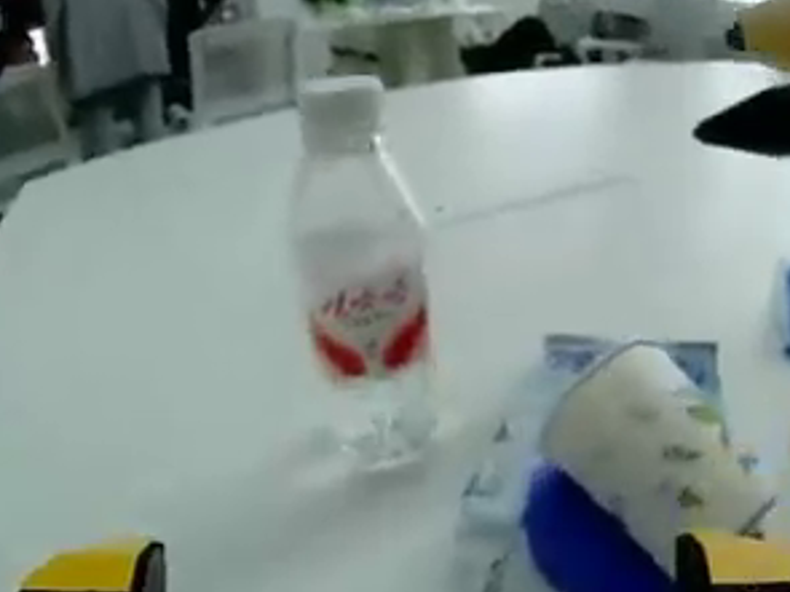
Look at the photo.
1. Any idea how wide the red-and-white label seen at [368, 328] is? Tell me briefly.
It's about 4.6 cm across.
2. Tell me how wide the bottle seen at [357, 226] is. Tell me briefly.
4.9 cm or so.
